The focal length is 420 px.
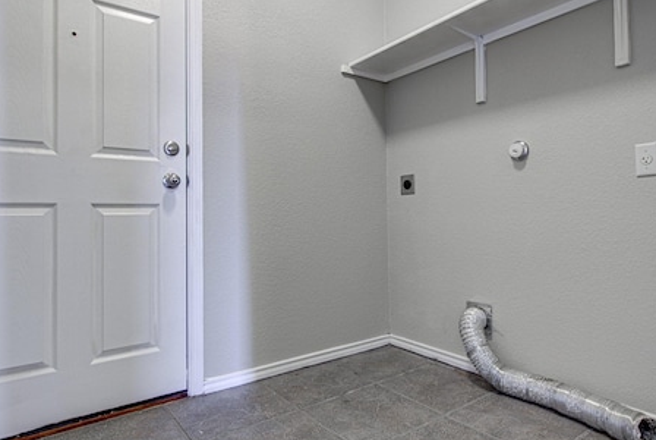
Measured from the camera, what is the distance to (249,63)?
203 centimetres

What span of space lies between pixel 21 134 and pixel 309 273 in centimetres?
132

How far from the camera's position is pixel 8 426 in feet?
5.15

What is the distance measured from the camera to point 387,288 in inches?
99.4

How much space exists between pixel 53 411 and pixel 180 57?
4.76 ft

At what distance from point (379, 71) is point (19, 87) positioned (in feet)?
5.48

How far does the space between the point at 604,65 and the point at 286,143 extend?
1.42 metres

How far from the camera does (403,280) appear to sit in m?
2.43

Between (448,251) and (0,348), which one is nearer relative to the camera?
(0,348)

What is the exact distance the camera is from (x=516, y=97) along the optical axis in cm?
181

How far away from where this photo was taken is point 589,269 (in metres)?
1.59

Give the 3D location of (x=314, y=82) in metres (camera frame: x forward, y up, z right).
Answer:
(2.22, 0.73, -0.07)

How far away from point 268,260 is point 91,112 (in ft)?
3.16

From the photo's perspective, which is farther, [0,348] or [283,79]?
[283,79]

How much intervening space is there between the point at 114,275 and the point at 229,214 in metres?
0.52

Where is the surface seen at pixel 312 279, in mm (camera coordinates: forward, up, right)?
(2233, -307, -72)

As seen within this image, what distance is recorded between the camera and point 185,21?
1.86 meters

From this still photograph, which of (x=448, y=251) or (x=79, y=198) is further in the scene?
(x=448, y=251)

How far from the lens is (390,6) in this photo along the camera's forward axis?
246 centimetres

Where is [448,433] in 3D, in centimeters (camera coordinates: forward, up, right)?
(148, -75, 43)

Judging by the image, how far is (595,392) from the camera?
62.3 inches
